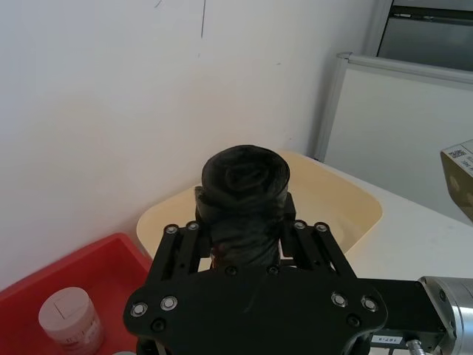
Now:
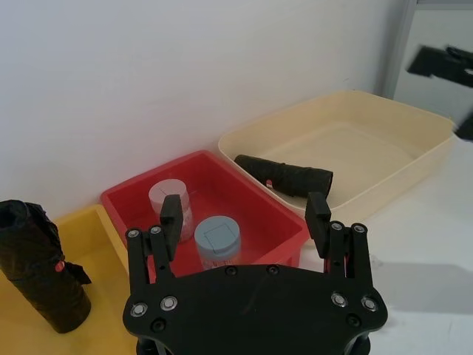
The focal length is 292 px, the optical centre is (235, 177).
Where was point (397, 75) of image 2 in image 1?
[333, 125]
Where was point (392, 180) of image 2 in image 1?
hidden
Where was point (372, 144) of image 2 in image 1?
[307, 209]
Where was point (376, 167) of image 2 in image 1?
hidden
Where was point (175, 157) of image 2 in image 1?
[85, 242]
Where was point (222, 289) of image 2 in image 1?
on the gripper
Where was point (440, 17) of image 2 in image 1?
[371, 78]
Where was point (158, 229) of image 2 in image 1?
on the gripper
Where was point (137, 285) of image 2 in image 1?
on the gripper
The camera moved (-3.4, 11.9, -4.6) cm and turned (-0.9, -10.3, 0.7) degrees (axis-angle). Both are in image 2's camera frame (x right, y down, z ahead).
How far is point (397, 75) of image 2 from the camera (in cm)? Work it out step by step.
In image 1: (333, 125)
Lens distortion: small
Corrected for the turn = (333, 125) rotated by (0.9, 10.3, -0.7) degrees = (396, 114)
Disparity in y = 114 - 75 = 39 px
Pixels from centre = 114 - 177 = -63 px
Depth = (focal length * move down - pixels from centre * move ahead) / disparity = (292 * 11.9 - (-63) * (-4.6)) / 39 = (3474.8 - 289.8) / 39 = 3185 / 39 = 81.7 cm
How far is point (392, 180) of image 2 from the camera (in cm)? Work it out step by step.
In image 1: hidden, so can't triangulate
Depth by eye ≈ 39.3 cm
